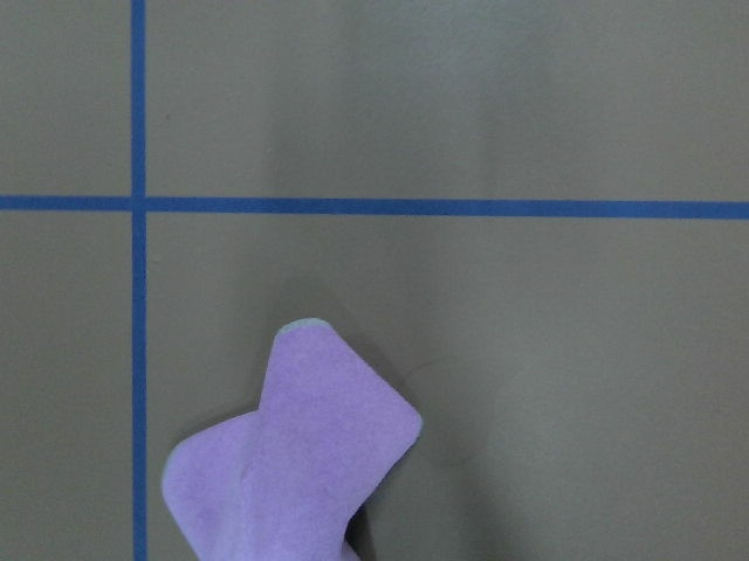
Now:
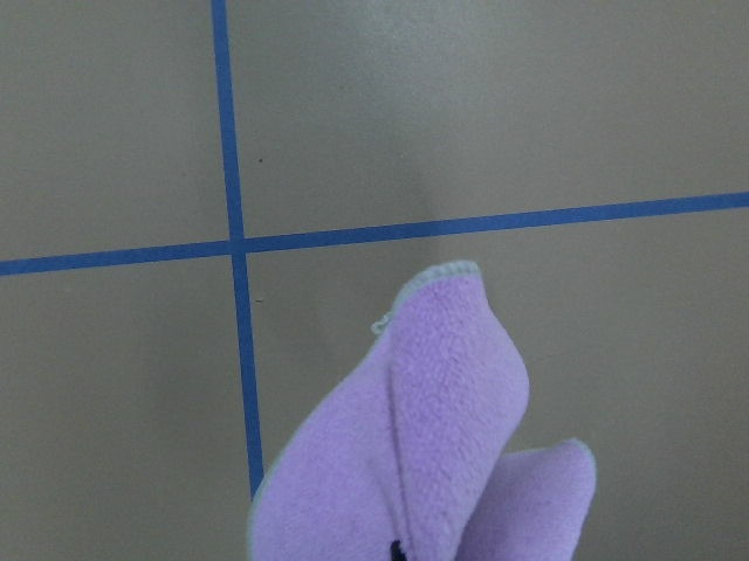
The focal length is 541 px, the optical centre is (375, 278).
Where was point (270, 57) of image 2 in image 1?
out of view
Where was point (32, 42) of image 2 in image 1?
out of view
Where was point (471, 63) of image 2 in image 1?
out of view
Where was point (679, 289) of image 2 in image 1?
[692, 289]
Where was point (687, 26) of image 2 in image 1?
out of view
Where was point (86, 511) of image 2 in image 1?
out of view
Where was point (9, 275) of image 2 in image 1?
out of view
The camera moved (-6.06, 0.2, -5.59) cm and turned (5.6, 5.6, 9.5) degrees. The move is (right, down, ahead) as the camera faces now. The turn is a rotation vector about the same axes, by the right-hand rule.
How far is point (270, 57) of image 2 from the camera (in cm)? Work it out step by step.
In image 1: out of view, so can't triangulate
Estimated depth ≈ 36.8 cm
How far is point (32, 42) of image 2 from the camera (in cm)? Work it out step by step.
In image 1: out of view, so can't triangulate
Estimated depth ≈ 37.1 cm
